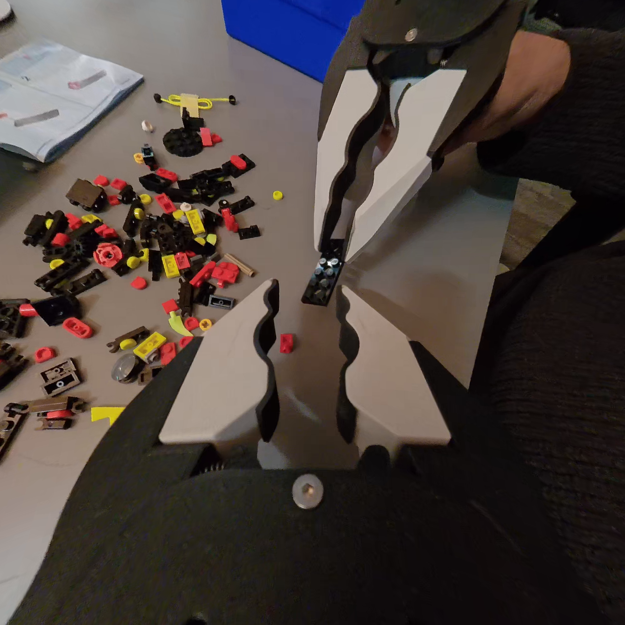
Prompt: Estimate the camera's range to the spot at pixel column 527, row 167. Give it in meters. Format: JSON
Response: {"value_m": 0.230}

Prompt: Which is at less depth: the spot at pixel column 184, row 174 or the spot at pixel column 538, row 27? Format: JSON
Response: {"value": "spot at pixel column 184, row 174"}

Prompt: please estimate depth for the spot at pixel column 75, row 340
Give it in meters. Format: JSON
Response: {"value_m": 0.155}

Prompt: Which sits closer to the camera, the spot at pixel column 296, row 236 or the spot at pixel column 508, row 428, in this frame? Format: JSON
Response: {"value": "spot at pixel column 508, row 428"}

Prompt: Is the spot at pixel column 202, row 41 at less than 0.2 m from the camera? Format: JSON
Response: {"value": false}

Prompt: What's the distance between the spot at pixel column 527, row 167 and the spot at pixel column 202, row 41 (meters)? Format: JSON
Response: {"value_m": 0.363}

Prompt: For the log: distance between the spot at pixel column 296, row 236 and the spot at pixel column 184, row 174 (meters)? Format: JSON
Response: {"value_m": 0.107}

